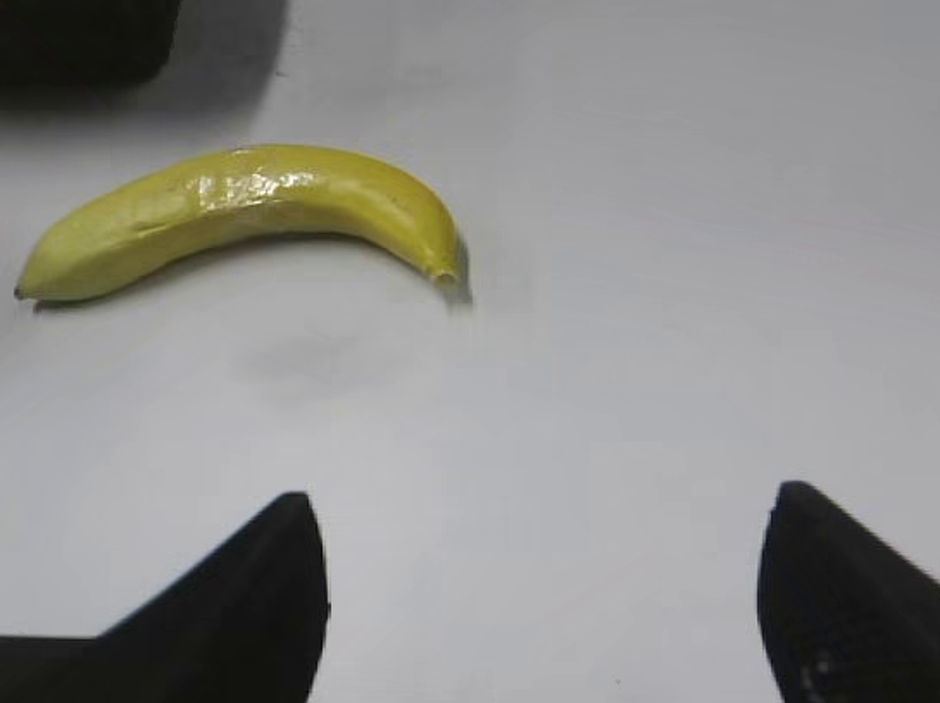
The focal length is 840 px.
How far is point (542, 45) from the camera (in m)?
0.426
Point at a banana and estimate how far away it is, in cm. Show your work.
Pixel: (242, 211)
Endpoints: (54, 225), (454, 223)
Size in pixels = sqrt((454 - 54)^2 + (225 - 223)^2) = 400 px
Real size: about 16.3 cm
Depth = focal length * real size / size in pixels = 840 * 16.3 / 400 = 34.2 cm
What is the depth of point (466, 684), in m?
0.304
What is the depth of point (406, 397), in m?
0.349
